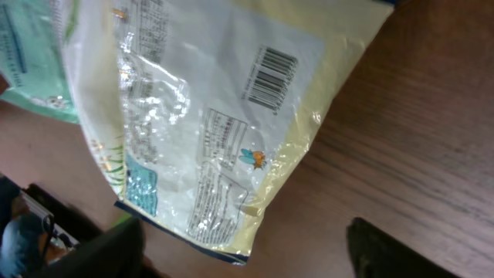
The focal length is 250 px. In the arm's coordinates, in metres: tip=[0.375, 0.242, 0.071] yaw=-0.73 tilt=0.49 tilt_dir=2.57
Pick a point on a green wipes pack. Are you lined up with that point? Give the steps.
Green wipes pack: at (32, 69)
Where the gripper would land: (284, 170)
Gap right in the picture ≈ -0.221 m
Gap up in the picture ≈ 0.029 m
Picture right, in the arm's axes = (cos(yaw), sin(yaw)) = (cos(-0.73), sin(-0.73)) = (0.745, -0.667)
Picture up, in the arm's axes = (-sin(yaw), cos(yaw)) = (0.667, 0.745)
Move = gap right * picture right + gap up * picture up = -0.221 * (0.745, -0.667) + 0.029 * (0.667, 0.745) = (-0.145, 0.169) m
Target = tip + move = (0.375, 0.242) + (-0.145, 0.169) = (0.230, 0.411) m
Distance to move = sqrt((-0.145)^2 + 0.169^2) = 0.223 m
Lined up (within 0.02 m)? 0.223 >= 0.02, so no
